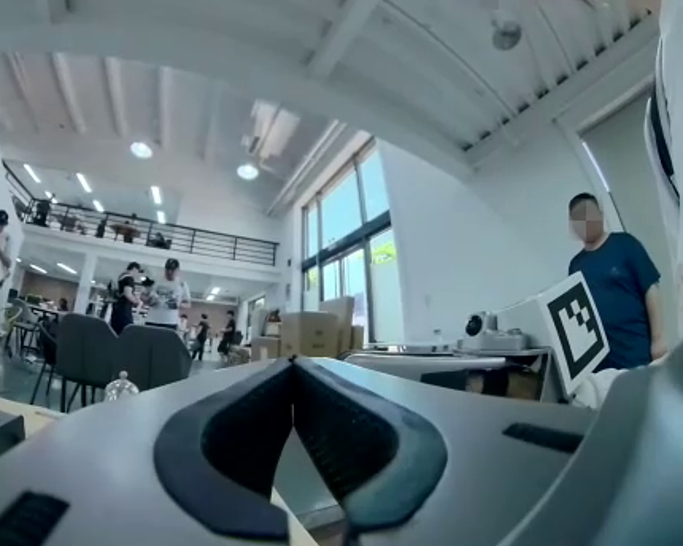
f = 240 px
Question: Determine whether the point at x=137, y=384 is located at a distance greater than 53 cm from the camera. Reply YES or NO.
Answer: YES

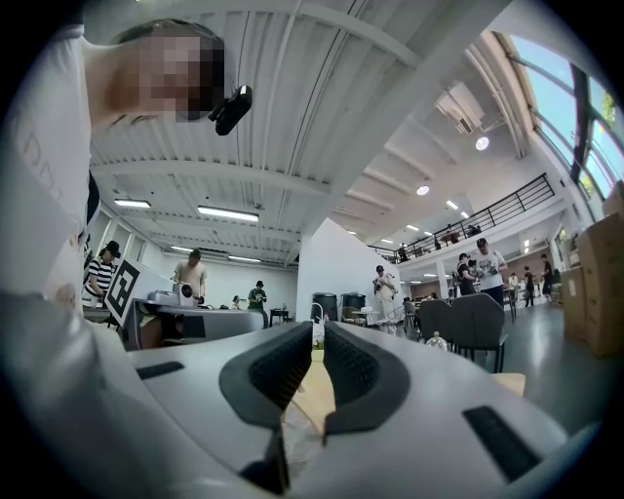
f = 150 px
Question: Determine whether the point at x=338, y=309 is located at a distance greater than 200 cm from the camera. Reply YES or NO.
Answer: YES

